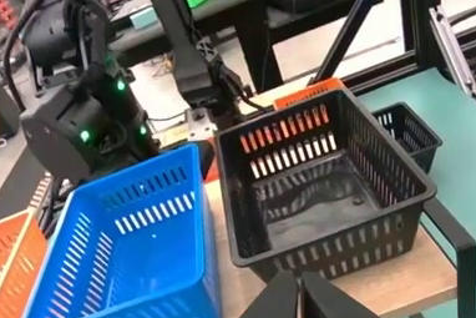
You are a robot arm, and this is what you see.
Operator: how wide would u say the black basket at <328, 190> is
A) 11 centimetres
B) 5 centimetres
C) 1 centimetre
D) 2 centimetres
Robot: A) 11 centimetres
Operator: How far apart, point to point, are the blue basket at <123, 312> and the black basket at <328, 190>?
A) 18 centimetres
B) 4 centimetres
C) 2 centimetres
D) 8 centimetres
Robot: A) 18 centimetres
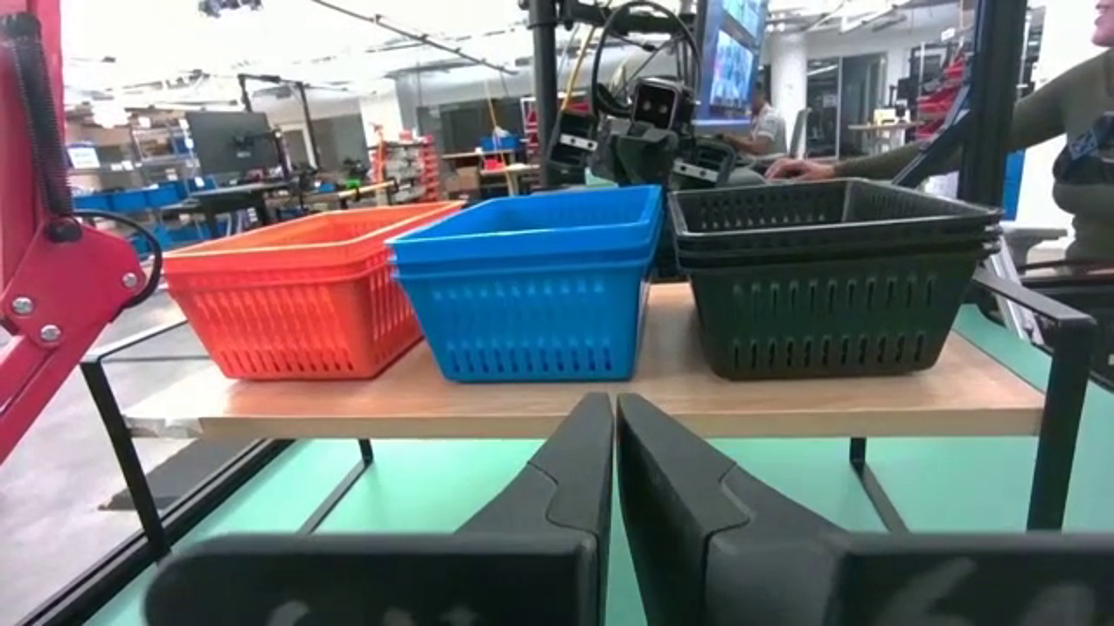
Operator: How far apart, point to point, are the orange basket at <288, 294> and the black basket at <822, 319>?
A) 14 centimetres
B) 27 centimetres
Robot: B) 27 centimetres
